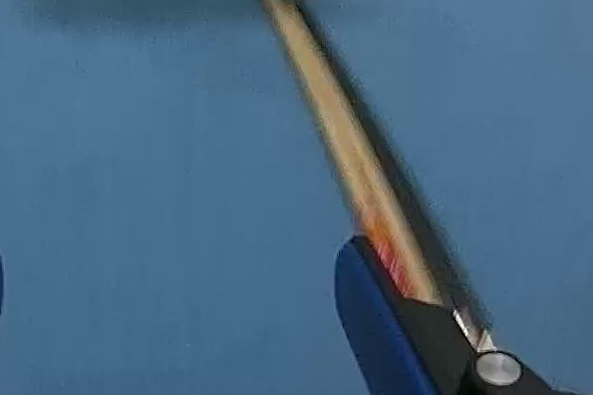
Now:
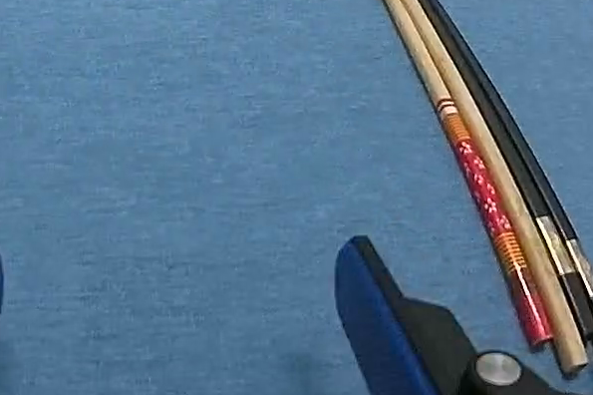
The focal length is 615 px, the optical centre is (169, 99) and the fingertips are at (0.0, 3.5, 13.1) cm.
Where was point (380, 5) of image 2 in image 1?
[310, 107]
